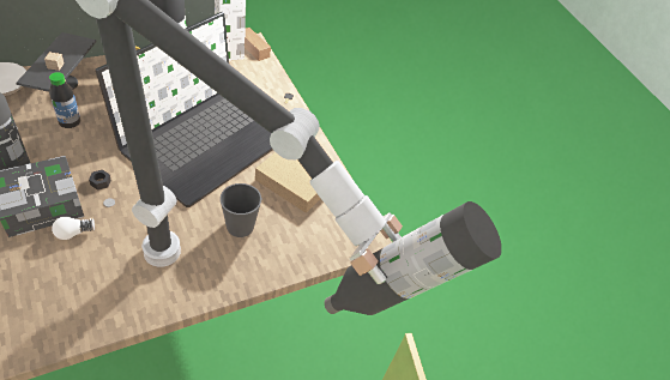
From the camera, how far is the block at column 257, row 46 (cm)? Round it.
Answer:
160
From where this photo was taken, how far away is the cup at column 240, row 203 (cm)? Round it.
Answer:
121
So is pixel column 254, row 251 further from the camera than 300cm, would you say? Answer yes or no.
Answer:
no
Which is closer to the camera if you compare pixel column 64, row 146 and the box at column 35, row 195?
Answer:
box at column 35, row 195
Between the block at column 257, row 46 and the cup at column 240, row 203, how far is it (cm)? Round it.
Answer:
59
